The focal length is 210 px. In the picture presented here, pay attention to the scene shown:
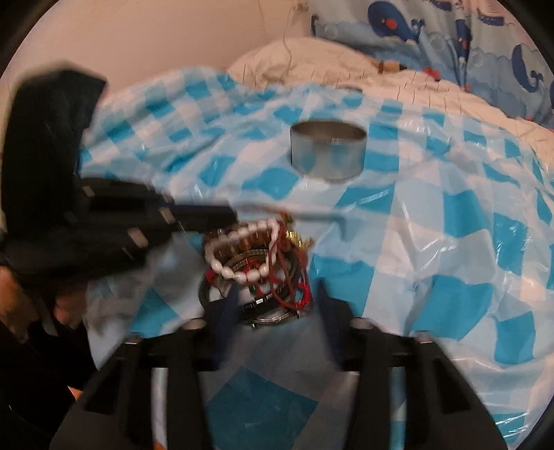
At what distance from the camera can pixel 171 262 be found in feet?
0.571

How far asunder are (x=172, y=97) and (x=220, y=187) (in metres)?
0.328

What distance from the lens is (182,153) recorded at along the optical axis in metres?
0.338

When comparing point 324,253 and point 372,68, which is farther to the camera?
point 372,68

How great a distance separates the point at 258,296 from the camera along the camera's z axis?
137mm

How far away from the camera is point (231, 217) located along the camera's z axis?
0.143 m

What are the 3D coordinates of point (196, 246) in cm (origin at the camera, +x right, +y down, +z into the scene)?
(-7.6, 1.4, 19.0)

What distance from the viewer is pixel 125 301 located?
0.510ft

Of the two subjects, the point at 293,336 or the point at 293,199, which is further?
the point at 293,199

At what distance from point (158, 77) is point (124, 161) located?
23.2 cm

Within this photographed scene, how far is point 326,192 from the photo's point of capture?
0.729ft

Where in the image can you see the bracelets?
(257,262)

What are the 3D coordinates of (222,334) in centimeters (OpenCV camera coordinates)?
(-2.2, 4.1, 7.7)

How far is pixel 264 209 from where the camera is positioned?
220mm

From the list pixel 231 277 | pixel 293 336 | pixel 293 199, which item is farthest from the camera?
pixel 293 199

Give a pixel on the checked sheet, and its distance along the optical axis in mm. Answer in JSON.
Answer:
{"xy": [433, 222], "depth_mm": 156}

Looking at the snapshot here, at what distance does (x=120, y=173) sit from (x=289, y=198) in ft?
1.075

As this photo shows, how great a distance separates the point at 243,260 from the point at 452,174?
0.801 feet

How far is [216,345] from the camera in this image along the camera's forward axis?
7.1 centimetres
